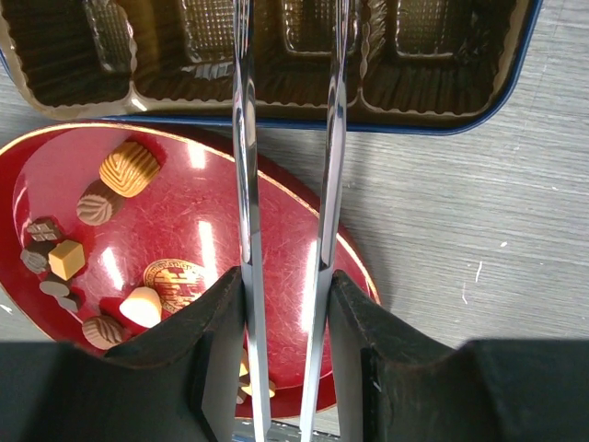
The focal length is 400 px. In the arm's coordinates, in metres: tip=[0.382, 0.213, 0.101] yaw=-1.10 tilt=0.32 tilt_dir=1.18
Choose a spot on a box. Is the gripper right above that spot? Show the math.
Box: pixel (460, 124)
Spot straight below the gripper: (320, 168)
Offset right in the picture ~ 0.054 m
Offset up in the picture ~ 0.052 m
Picture right, in the arm's axes = (cos(yaw), sin(yaw)) = (cos(-1.10), sin(-1.10)) = (0.454, -0.891)
Picture up, in the arm's axes = (-sin(yaw), cos(yaw)) = (0.891, 0.454)
Move = offset right * picture right + offset up * picture up = 0.054 * (0.454, -0.891) + 0.052 * (0.891, 0.454) = (0.071, -0.025) m
Goal = tip + move = (0.382, 0.213) + (0.071, -0.025) = (0.453, 0.188) m
Length of the move = sqrt(0.071**2 + (-0.025)**2) = 0.075 m
Lined up (within 0.02 m)? 0.075 >= 0.02, so no
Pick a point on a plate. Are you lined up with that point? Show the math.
Plate: pixel (212, 212)
Spot straight below the gripper: (320, 168)
Offset right in the picture ~ -0.068 m
Offset up in the picture ~ -0.041 m
Picture right, in the arm's axes = (cos(yaw), sin(yaw)) = (cos(-1.10), sin(-1.10)) = (0.454, -0.891)
Picture up, in the arm's axes = (-sin(yaw), cos(yaw)) = (0.891, 0.454)
Move = offset right * picture right + offset up * picture up = -0.068 * (0.454, -0.891) + (-0.041) * (0.891, 0.454) = (-0.067, 0.042) m
Goal = tip + move = (0.382, 0.213) + (-0.067, 0.042) = (0.315, 0.255) m
Length of the move = sqrt((-0.067)**2 + 0.042**2) = 0.079 m
Lined up (within 0.02 m)? 0.079 >= 0.02, so no
